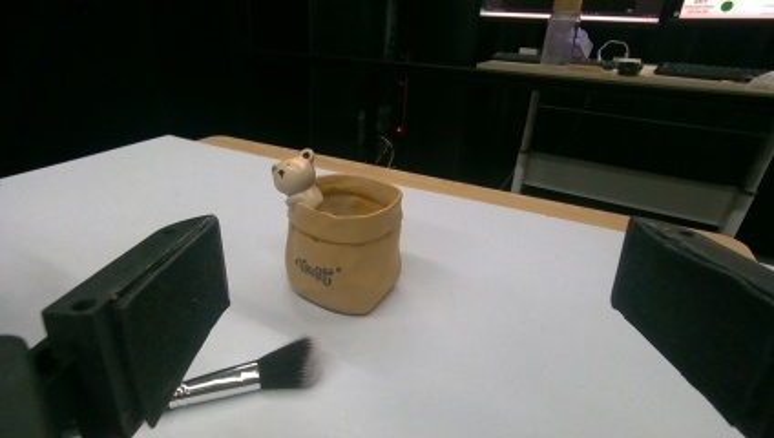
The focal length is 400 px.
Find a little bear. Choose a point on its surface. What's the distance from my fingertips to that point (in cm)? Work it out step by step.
Where the fingertips would meet: pixel (417, 242), depth ≈ 11.2 cm
Little bear: pixel (294, 174), depth ≈ 24.8 cm
Forward = object depth - fingertip depth = 24.8 - 11.2 = 13.6 cm
Right of the fingertips ≈ -6.6 cm
Down from the fingertips ≈ -3.4 cm
Straight-line distance = sqrt(forward^2 + right^2 + down^2) = sqrt(13.6^2 + (-6.6)^2 + (-3.4)^2) = 15.5 cm
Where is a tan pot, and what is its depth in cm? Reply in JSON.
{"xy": [342, 250], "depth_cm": 24.9}
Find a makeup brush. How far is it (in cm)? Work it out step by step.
Location: (283, 369)
Edges: (183, 406), (317, 357)
Size in the image = sqrt((317 - 183)^2 + (406 - 357)^2) = 143 px
True size ≈ 7.3 cm
Depth = focal length * true size / size in the image = 400 * 7.3 / 143 = 20.4 cm
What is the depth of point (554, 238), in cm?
38.2
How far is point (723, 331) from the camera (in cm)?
6.5
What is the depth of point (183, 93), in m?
1.398
